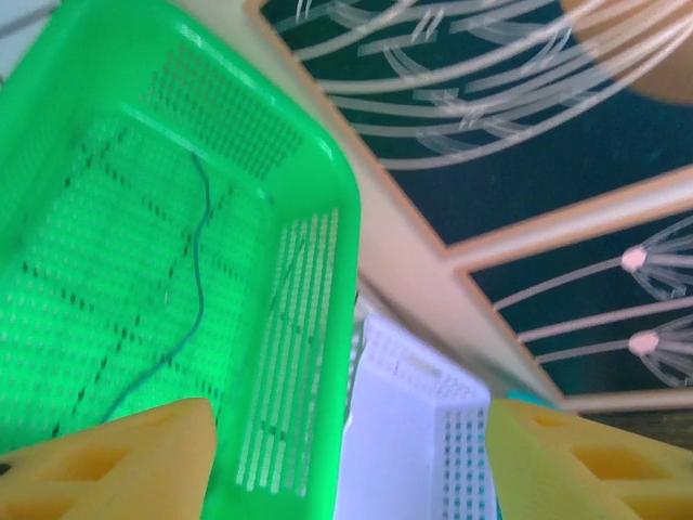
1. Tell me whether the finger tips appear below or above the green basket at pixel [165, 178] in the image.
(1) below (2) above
1
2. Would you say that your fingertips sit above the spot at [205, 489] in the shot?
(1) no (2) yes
2
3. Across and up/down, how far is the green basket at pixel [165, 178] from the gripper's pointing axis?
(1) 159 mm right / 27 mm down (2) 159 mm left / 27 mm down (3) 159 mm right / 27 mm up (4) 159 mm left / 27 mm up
2
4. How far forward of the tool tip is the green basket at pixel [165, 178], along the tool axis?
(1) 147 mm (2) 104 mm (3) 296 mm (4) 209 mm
3
